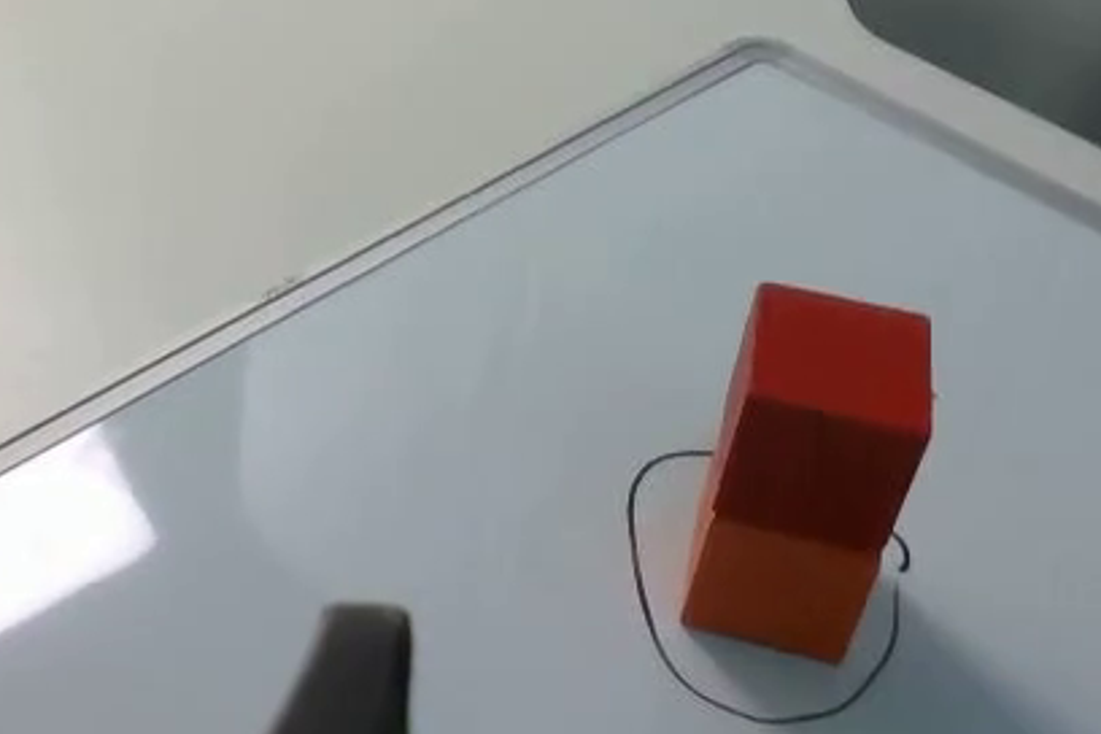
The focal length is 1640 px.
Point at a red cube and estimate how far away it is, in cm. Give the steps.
Pixel: (827, 411)
Endpoints: (802, 535), (854, 304)
Apparent span = √((854 - 802)² + (535 - 304)²) = 237 px
Real span ≈ 6.8 cm
Depth = focal length · real span / apparent span = 1640 · 6.8 / 237 = 47.1 cm
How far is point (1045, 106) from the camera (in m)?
0.835
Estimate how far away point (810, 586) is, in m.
0.480
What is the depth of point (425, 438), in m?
0.566
